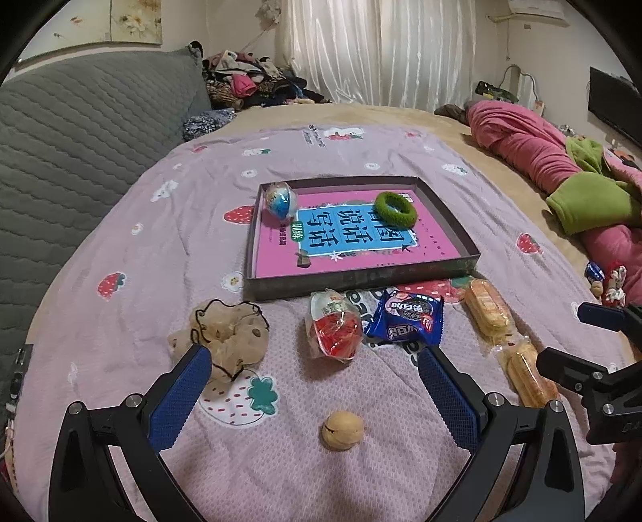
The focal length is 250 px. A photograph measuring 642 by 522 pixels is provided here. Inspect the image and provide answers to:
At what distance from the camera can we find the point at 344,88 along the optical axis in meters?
2.077

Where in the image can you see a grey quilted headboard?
(72, 132)

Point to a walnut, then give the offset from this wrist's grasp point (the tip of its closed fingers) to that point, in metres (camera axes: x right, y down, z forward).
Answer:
[342,431], offset (0.022, 0.093, 0.040)

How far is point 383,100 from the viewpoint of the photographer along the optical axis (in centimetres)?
214.8

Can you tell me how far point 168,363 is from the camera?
8.85 inches

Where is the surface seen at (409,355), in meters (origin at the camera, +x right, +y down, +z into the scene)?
(0.095, 0.084, 0.230)

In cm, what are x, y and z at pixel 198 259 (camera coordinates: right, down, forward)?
(-17.9, -2.0, 34.7)

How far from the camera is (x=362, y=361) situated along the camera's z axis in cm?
23.2

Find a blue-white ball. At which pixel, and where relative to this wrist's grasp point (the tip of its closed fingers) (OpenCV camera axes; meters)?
(280, 200), offset (-0.055, -0.145, 0.238)

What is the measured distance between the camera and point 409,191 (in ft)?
1.482

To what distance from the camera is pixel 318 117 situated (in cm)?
105.3

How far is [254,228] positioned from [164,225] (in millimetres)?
200

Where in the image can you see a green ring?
(395, 209)

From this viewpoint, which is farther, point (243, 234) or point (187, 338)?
point (243, 234)

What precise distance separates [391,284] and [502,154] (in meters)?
0.850

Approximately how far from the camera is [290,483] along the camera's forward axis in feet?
0.486

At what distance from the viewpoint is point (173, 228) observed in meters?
0.403

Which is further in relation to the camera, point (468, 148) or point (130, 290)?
point (468, 148)

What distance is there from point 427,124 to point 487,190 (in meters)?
0.786

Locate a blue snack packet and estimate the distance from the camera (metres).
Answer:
(405, 322), 0.235 metres

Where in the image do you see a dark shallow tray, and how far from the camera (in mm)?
[361,278], 289 mm

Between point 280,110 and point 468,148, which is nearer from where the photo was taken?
point 468,148

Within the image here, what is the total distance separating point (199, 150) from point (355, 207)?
0.629m
